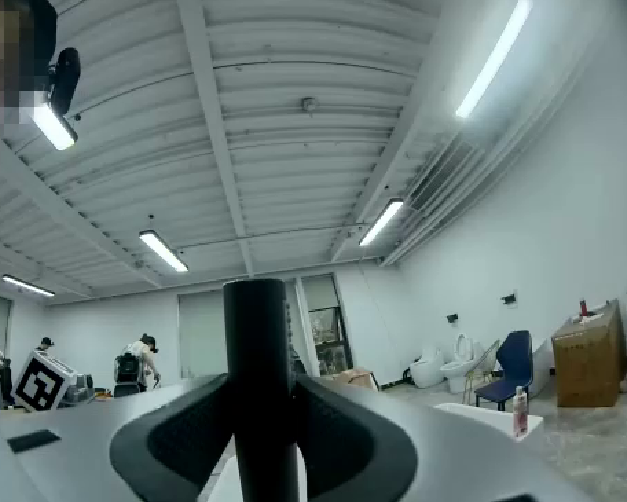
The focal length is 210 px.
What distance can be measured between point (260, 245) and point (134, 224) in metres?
1.945

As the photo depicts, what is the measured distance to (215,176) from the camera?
188.2 cm

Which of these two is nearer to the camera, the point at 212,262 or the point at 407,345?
the point at 212,262

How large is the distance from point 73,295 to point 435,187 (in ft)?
23.336

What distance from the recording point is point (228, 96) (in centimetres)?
128.1

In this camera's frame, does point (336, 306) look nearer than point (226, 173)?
No

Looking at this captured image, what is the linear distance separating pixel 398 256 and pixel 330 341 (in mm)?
2196

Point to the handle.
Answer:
(263, 440)

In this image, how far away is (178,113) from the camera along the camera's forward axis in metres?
1.220

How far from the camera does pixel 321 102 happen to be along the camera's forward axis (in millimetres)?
1563

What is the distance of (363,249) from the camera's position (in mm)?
4436

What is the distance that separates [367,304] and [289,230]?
2344 millimetres

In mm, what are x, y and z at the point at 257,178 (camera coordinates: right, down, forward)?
(-561, -783, 2102)

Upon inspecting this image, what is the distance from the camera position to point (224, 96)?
1.267 m

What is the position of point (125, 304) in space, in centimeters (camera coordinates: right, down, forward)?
(-400.1, 107.8, 319.8)

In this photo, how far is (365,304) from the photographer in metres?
4.282

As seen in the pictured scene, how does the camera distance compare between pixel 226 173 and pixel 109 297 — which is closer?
pixel 226 173

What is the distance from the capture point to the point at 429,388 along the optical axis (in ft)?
9.532
